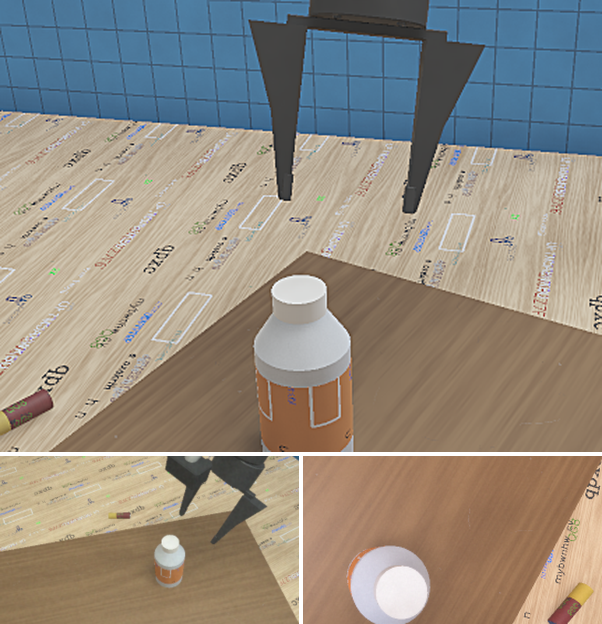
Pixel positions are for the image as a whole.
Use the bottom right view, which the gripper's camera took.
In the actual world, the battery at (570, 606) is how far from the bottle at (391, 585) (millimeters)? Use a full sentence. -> distance from the battery at (570, 606) to the bottle at (391, 585) is roughly 217 millimeters
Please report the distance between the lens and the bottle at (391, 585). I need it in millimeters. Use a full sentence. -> The depth of the bottle at (391, 585) is 180 millimeters.
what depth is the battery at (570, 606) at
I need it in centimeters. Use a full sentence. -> The battery at (570, 606) lies at roughly 34.2 centimeters from the camera.
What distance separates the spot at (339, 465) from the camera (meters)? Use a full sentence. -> Looking through the camera, the spot at (339, 465) is about 0.279 meters away.
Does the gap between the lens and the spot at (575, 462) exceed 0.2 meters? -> Yes.
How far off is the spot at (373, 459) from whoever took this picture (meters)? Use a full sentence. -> Measured from the camera, the spot at (373, 459) is 0.291 meters away.
